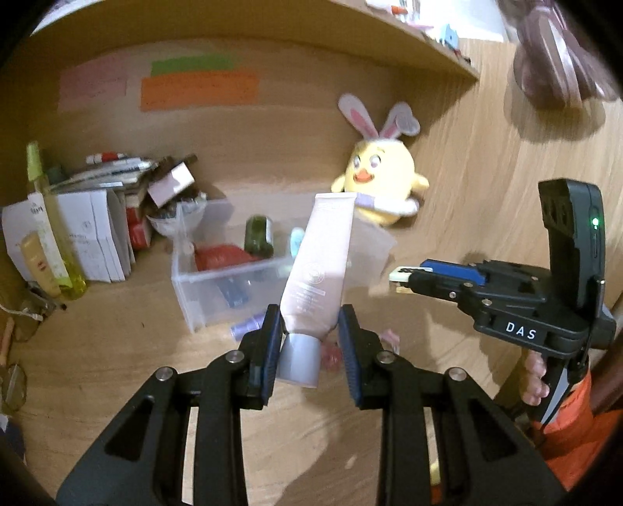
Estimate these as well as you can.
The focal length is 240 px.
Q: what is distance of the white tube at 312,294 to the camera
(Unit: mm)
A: 116
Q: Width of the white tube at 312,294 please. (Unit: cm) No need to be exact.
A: 3
